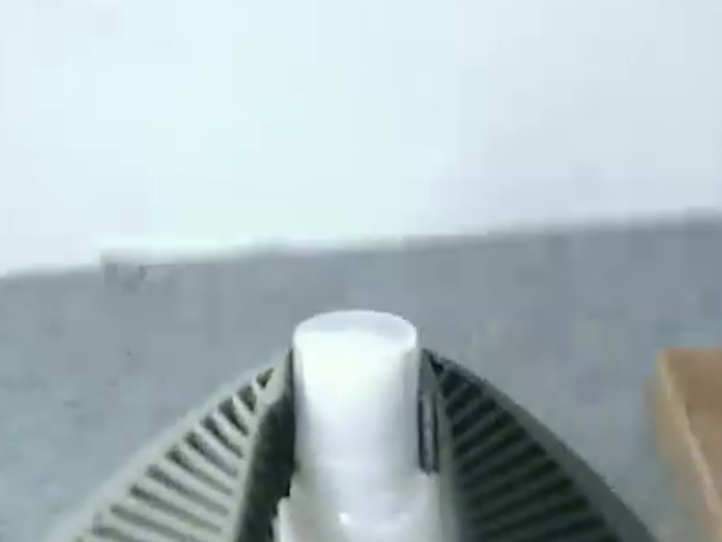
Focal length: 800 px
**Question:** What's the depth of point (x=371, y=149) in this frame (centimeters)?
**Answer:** Somewhere near 52.6 centimeters.

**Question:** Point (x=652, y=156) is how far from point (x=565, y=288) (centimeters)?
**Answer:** The distance is about 13.4 centimeters.

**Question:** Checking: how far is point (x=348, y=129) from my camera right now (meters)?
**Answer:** 0.520 meters.

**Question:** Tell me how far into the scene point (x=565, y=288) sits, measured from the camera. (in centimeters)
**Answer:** I'd estimate 46.0 centimeters.

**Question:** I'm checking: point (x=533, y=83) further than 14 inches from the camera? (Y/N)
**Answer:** Y

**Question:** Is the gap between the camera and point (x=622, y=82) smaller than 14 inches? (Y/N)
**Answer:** N

